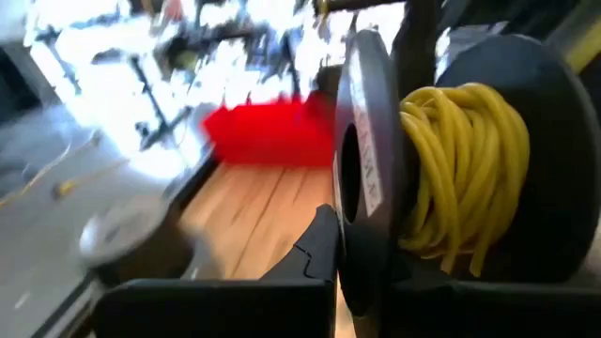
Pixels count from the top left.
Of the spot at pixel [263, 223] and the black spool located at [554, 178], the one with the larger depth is the spot at pixel [263, 223].
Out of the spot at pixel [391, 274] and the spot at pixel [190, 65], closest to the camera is the spot at pixel [391, 274].
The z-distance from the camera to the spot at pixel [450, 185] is 89 millimetres.
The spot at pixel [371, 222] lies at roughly 70 millimetres from the camera.
